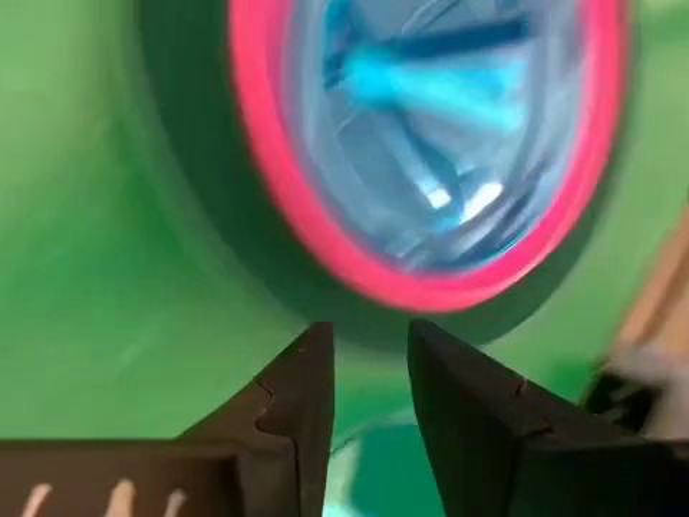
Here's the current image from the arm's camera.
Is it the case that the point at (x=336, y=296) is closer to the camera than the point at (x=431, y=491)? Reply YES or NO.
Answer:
YES
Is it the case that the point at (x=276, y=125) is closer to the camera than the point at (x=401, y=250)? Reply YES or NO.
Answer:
YES
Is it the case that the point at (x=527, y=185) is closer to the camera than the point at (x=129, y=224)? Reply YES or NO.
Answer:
NO
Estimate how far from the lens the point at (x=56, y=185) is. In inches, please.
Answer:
6.3
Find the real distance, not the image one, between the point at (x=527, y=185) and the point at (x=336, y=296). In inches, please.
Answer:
4.5
